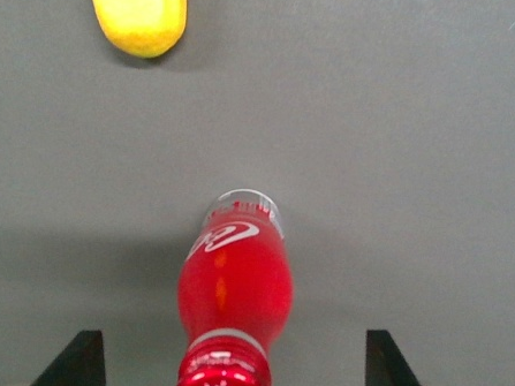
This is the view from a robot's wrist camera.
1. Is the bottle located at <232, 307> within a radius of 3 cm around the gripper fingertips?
Yes.
